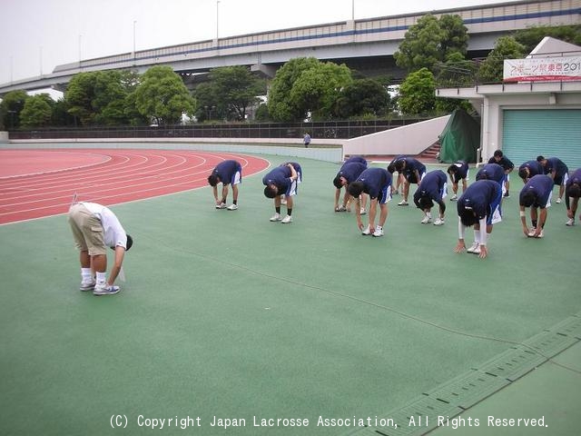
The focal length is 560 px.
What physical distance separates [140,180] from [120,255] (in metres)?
14.9

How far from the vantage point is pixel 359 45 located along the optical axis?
5544 cm

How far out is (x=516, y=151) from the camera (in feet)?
75.6

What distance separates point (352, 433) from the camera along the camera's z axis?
4090mm

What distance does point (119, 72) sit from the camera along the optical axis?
6212 centimetres

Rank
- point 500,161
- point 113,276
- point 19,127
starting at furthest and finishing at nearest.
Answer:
point 19,127
point 500,161
point 113,276

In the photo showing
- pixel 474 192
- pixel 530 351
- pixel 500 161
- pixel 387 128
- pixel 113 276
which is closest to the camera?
pixel 530 351

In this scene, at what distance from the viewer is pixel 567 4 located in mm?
43156

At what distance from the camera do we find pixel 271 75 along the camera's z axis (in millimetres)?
64312

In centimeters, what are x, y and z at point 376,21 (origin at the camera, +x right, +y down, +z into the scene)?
(817, -1872, 5309)

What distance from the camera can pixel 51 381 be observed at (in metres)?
4.93

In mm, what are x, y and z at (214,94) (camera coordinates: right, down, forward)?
(-7860, -12849, 57812)

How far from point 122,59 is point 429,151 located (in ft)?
191

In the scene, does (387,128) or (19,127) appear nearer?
(387,128)

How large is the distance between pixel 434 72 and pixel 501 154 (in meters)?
29.8

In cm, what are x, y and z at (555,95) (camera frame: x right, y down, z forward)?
(1004, -463, 2116)

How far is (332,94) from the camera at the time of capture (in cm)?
4119

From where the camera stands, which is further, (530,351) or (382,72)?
(382,72)

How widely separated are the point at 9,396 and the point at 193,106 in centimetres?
5049

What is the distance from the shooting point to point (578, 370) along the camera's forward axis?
505 centimetres

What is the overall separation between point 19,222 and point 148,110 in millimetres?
42433

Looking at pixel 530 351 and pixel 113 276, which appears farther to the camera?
pixel 113 276

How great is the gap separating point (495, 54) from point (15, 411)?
3118cm
